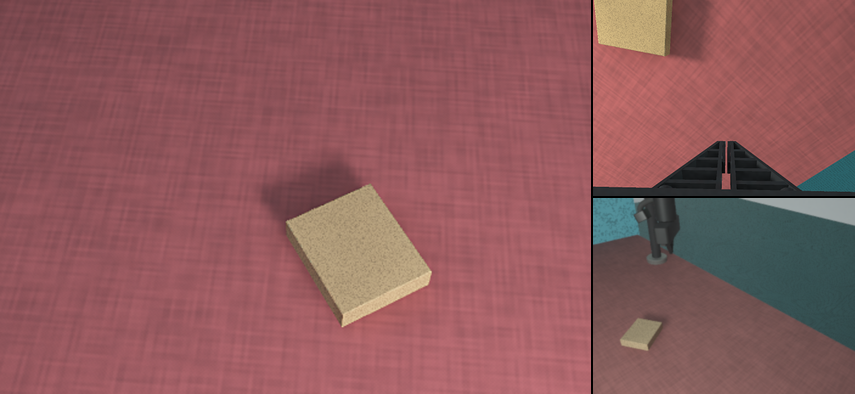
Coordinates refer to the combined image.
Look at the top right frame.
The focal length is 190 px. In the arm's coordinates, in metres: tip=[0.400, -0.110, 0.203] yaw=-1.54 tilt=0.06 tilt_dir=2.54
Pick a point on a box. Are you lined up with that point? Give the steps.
Box: at (634, 18)
Going straight down, the gripper lands at: (732, 69)
Error right in the picture: about -0.123 m
Error up in the picture: about 0.069 m
Picture right, in the arm's axes = (cos(yaw), sin(yaw)) = (cos(-1.54), sin(-1.54)) = (0.031, -1.000)
Picture up, in the arm's axes = (-sin(yaw), cos(yaw)) = (1.000, 0.031)
Move = error right * picture right + error up * picture up = -0.123 * (0.031, -1.000) + 0.069 * (1.000, 0.031) = (0.065, 0.125) m
Goal = tip + move = (0.400, -0.110) + (0.065, 0.125) = (0.465, 0.015) m
Distance to move = sqrt(0.065^2 + 0.125^2) = 0.141 m
Lined up (within 0.02 m)? 0.141 >= 0.02, so no
